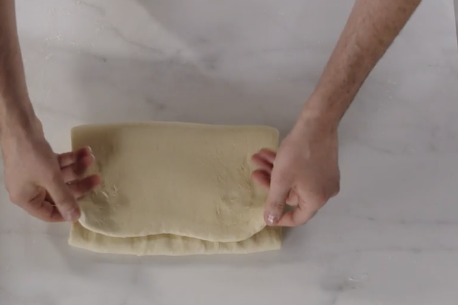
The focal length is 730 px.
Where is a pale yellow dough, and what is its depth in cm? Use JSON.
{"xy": [173, 189], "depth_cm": 98.1}
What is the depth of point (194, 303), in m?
1.009
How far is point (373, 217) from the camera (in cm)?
103.4
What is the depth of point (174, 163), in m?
0.988
